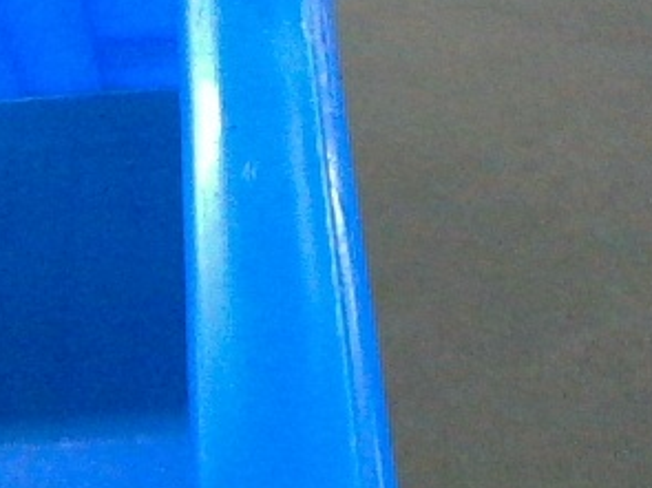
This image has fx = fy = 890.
[request] Let me know the depth of the point at 3,312.
[reply] around 0.256 meters
[request] what's the real distance the point at 3,312 to the point at 403,91
[reply] around 0.506 meters
[request] Depth estimate for the point at 403,91, please.
[reply] around 0.719 meters
[request] From this vantage point, how far off is the point at 85,78?
[reply] around 0.268 meters
[request] Depth to the point at 434,323, please.
[reply] around 0.475 meters
